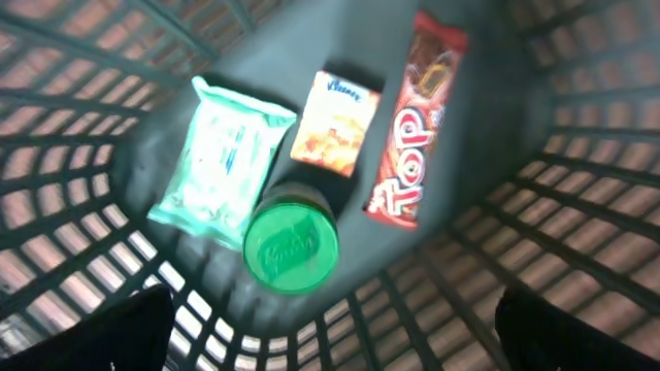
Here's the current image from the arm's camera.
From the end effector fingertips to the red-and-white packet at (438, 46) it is two hundred fifty-six millimetres.
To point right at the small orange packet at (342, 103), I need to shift nine millimetres to the right and sixteen millimetres up.
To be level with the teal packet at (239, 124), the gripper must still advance one hundred eighty-two millimetres.
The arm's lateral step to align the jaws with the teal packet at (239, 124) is seventy-one millimetres to the left.
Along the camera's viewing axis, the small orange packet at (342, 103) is two hundred fifty-nine millimetres out.
